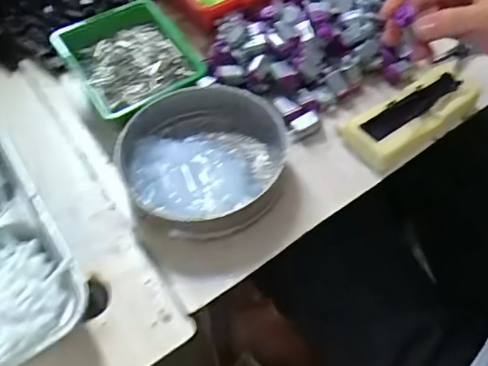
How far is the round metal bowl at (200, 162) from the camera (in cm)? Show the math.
Endpoints: (113, 159), (286, 159)
Physical size ≈ 15.1 cm
Size in pixels = 286 - 113 = 173 px
Focal length ≈ 490 px
Depth = focal length * physical size / size in pixels = 490 * 15.1 / 173 = 42.8 cm
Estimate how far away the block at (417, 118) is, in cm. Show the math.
Endpoints: (356, 154), (470, 79)
Physical size ≈ 12.7 cm
Size in pixels = sqrt((470 - 356)^2 + (154 - 79)^2) = 136 px
Depth = focal length * physical size / size in pixels = 490 * 12.7 / 136 = 45.8 cm
